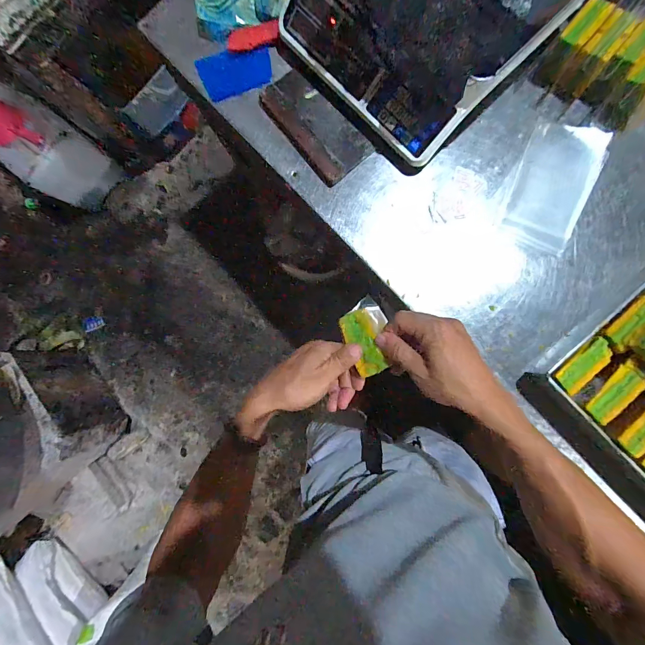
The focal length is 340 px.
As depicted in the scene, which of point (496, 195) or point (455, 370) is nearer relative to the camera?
point (455, 370)

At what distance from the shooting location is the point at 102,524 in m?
1.34

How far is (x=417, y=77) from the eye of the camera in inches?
18.51

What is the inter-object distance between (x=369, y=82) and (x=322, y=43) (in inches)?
3.93

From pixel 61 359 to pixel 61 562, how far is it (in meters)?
0.77

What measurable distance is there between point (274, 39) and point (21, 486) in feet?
4.47

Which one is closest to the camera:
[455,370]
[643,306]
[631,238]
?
[455,370]

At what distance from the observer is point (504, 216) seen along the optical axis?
1.765 ft

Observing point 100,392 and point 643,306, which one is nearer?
point 643,306

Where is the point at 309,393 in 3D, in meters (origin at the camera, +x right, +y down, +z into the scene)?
(-0.013, 0.073, 0.346)

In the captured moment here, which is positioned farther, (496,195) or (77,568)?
(77,568)

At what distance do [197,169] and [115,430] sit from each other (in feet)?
3.64

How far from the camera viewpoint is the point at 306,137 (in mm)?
561

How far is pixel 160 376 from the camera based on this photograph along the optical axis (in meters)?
1.43

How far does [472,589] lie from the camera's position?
0.899 ft

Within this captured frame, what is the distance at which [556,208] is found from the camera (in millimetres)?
524

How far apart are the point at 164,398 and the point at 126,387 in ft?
0.53

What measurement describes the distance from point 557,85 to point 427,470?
605 millimetres

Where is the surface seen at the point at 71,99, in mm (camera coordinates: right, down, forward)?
(-763, -678, 1021)

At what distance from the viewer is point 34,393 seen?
102.2 centimetres

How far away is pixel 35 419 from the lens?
3.333 ft

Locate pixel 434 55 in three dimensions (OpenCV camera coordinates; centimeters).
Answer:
(15.0, -35.9, 45.2)

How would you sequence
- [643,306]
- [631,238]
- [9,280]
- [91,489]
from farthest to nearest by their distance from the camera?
1. [91,489]
2. [9,280]
3. [631,238]
4. [643,306]
